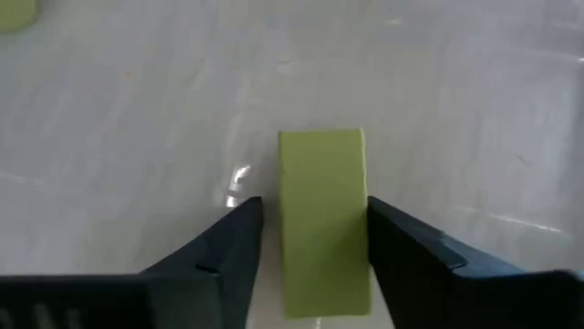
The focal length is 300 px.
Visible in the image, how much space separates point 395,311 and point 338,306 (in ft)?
0.053

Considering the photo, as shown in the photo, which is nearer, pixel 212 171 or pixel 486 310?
pixel 486 310

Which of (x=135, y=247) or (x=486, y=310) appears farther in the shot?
(x=135, y=247)

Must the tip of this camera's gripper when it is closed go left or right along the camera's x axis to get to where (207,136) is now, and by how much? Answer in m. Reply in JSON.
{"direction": "left", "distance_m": 0.040}

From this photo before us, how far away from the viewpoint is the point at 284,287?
8.8 cm

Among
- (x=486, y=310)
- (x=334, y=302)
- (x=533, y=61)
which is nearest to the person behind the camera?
(x=486, y=310)

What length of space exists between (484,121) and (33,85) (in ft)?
0.533

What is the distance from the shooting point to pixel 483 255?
0.217 ft

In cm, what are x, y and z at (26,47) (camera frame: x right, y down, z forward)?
(-9.5, -4.1, 10.6)

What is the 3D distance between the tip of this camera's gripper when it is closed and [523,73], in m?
0.092

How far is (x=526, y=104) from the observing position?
0.108 metres

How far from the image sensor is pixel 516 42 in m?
0.111

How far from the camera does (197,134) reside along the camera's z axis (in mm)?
105

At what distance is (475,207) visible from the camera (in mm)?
105

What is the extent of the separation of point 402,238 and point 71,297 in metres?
0.071

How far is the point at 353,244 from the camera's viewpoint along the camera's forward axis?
0.296 feet

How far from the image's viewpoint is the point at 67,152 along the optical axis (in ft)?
0.338

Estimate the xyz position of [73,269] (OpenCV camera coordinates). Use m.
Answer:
(-0.073, 0.036, 0.099)

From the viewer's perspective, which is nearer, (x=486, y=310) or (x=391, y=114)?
(x=486, y=310)

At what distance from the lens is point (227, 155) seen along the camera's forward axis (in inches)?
4.14

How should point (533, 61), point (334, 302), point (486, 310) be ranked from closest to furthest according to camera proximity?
point (486, 310), point (334, 302), point (533, 61)

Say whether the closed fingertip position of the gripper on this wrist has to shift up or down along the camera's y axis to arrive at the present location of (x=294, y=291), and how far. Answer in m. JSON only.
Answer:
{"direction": "down", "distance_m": 0.019}

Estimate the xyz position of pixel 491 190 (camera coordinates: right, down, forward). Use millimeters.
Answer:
(72, 10, 106)

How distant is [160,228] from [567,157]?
14.6 cm

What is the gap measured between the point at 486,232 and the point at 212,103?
0.352 ft

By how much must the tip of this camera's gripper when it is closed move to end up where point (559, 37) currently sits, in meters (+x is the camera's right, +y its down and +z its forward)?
(0.091, -0.066, 0.002)

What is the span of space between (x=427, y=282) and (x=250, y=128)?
72mm
